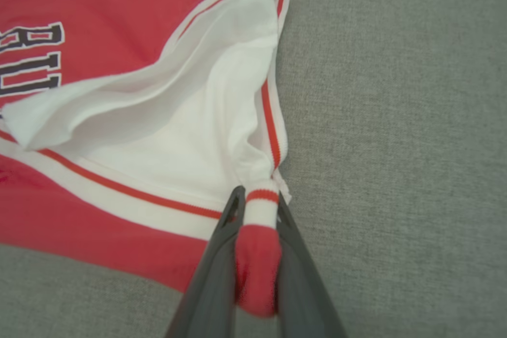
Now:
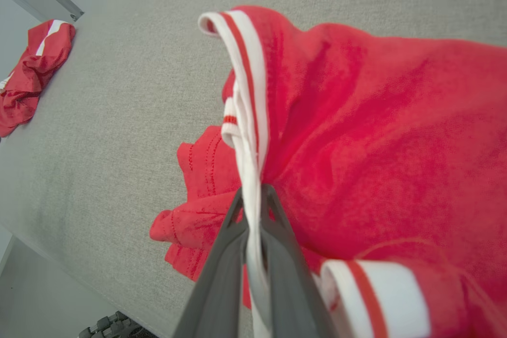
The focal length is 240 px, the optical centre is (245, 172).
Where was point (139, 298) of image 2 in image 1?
out of view
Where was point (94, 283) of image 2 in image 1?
out of view
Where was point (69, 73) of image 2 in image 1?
out of view
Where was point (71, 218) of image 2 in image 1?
out of view
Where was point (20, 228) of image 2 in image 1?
out of view
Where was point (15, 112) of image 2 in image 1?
out of view
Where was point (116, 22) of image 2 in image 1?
out of view
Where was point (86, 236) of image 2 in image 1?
out of view
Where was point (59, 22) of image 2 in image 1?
out of view
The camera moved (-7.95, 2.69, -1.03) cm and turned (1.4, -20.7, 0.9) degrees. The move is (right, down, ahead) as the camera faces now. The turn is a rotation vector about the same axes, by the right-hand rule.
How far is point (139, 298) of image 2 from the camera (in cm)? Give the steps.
Same point in image 1: out of view, so can't triangulate
Depth by eye ≈ 20.3 cm
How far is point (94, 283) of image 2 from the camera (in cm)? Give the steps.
Same point in image 1: out of view, so can't triangulate
Depth by eye ≈ 23.6 cm
